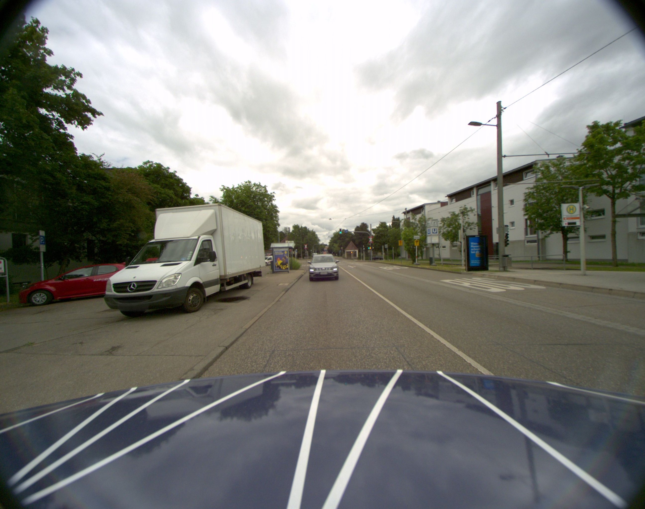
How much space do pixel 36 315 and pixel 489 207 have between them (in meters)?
40.7

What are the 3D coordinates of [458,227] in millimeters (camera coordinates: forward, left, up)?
(32747, -19544, 4284)

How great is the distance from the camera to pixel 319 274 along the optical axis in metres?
13.3

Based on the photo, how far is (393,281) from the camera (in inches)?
526

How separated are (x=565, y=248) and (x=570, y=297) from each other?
19975 mm

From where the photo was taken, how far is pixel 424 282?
43.2ft

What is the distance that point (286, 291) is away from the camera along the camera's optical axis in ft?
34.7

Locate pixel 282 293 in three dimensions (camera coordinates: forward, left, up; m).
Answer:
(10.01, 1.83, -1.62)

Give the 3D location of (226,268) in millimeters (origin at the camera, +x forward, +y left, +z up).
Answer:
(7951, 3425, -398)

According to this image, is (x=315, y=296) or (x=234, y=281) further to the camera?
(x=234, y=281)

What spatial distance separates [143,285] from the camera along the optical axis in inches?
214

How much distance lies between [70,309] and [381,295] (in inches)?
447

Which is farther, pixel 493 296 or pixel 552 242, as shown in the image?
pixel 552 242

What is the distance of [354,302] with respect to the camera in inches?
311

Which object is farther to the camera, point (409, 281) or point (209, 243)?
point (409, 281)

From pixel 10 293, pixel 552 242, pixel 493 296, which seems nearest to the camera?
pixel 493 296

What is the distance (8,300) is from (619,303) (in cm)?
2304

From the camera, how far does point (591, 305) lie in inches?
252

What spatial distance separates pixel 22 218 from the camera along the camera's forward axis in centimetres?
1287

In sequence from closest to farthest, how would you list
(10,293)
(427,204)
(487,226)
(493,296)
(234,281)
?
(493,296) → (234,281) → (10,293) → (487,226) → (427,204)

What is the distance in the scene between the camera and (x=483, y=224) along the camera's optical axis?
31848 millimetres

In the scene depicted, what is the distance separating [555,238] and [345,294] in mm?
27559

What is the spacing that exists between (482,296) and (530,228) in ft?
82.1
